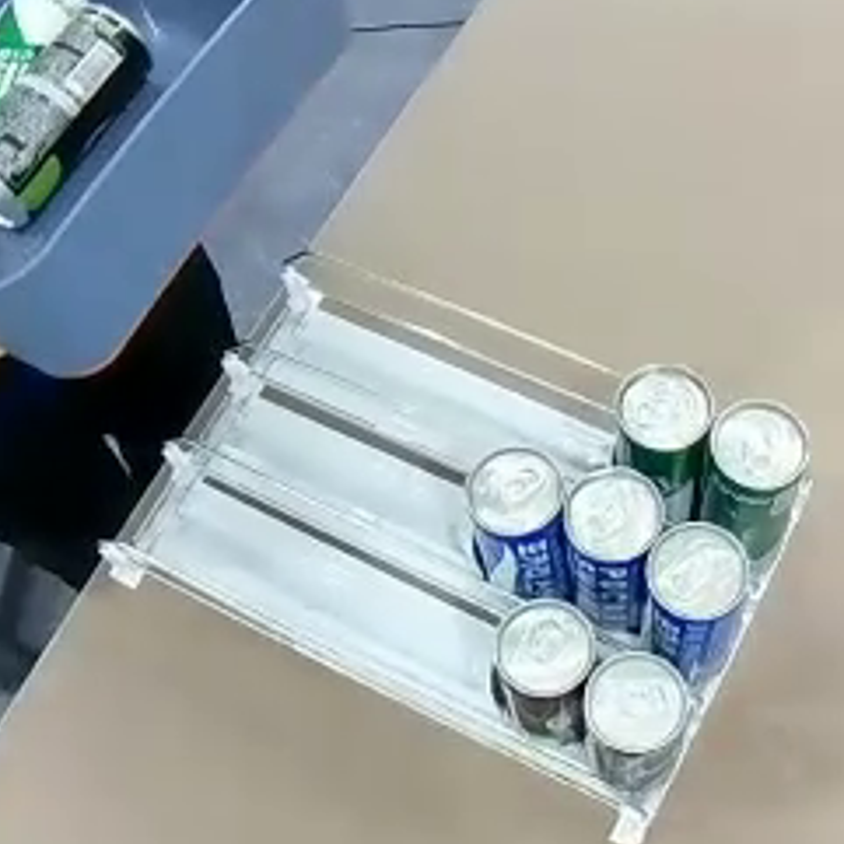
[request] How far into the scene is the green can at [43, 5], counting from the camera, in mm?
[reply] It's roughly 606 mm from the lens.
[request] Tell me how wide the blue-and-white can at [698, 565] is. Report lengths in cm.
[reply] About 4.8 cm.
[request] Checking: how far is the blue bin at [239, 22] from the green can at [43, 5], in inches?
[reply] Around 5.5 in, point to point.
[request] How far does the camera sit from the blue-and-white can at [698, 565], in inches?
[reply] 24.2 in from the camera.
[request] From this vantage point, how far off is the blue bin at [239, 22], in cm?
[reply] Roughly 54.4 cm.
